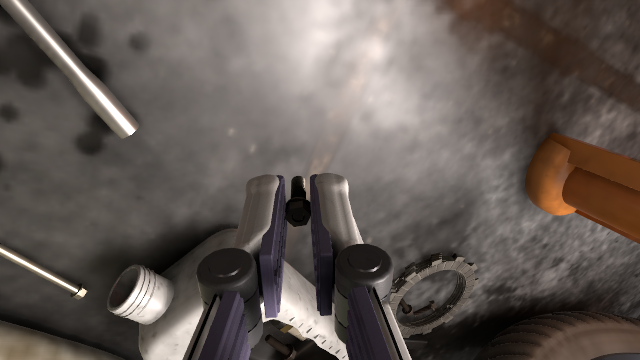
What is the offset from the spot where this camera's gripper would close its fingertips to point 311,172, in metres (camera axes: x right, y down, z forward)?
(0.001, -0.021, 0.164)

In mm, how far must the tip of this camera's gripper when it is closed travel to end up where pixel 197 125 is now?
143

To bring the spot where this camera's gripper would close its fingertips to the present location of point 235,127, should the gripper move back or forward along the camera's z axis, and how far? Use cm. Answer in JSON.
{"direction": "forward", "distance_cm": 12.4}

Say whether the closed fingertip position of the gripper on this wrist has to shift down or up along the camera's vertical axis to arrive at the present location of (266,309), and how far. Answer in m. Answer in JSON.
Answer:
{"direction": "down", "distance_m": 0.022}

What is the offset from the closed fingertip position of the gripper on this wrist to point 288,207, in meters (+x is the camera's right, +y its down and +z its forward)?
(-0.004, -0.006, 0.006)

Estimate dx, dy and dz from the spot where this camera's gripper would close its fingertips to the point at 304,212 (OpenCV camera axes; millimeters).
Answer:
(2, -4, 4)

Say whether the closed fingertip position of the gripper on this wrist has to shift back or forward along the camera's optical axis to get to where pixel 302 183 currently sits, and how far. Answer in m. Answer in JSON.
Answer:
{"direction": "forward", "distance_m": 0.021}

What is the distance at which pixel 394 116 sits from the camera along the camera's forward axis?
0.980 ft

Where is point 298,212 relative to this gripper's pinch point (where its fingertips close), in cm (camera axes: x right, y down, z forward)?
(0.0, -0.4, 0.5)

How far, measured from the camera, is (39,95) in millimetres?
211

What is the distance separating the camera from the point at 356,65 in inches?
10.47

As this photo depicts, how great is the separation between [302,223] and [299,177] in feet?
0.079

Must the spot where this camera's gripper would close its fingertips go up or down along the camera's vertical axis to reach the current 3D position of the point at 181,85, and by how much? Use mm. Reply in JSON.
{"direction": "up", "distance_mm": 71}

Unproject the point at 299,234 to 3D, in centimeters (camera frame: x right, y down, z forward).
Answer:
(-1.7, 4.5, 32.8)

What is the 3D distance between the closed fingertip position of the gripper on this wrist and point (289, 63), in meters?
0.145

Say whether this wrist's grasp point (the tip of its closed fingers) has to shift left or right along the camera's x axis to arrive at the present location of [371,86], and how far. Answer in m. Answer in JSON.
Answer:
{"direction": "right", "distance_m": 0.044}

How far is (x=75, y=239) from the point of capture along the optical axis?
0.261m

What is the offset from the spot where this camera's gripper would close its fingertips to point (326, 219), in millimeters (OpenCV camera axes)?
(9, -4, -19)
